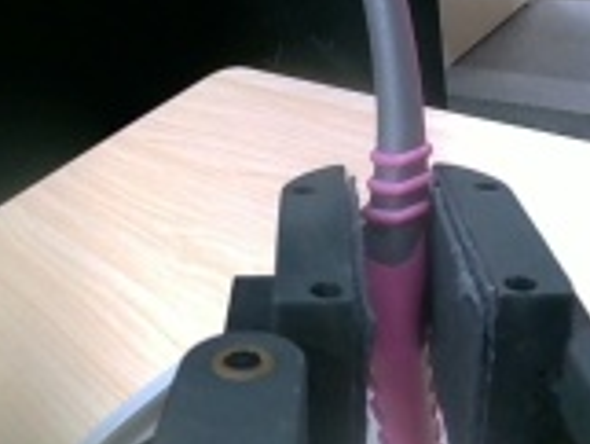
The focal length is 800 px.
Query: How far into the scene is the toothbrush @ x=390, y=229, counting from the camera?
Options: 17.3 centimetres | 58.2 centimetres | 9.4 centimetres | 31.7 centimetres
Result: 9.4 centimetres
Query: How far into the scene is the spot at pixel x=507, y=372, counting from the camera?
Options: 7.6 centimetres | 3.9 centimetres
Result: 7.6 centimetres
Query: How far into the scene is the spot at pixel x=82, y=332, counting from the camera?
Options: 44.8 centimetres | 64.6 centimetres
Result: 44.8 centimetres
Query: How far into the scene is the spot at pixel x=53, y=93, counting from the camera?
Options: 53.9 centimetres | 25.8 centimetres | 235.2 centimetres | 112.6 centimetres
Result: 112.6 centimetres
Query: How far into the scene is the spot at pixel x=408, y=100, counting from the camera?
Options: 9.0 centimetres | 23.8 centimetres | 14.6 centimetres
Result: 9.0 centimetres
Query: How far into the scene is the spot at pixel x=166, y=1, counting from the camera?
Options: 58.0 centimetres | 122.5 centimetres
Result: 122.5 centimetres
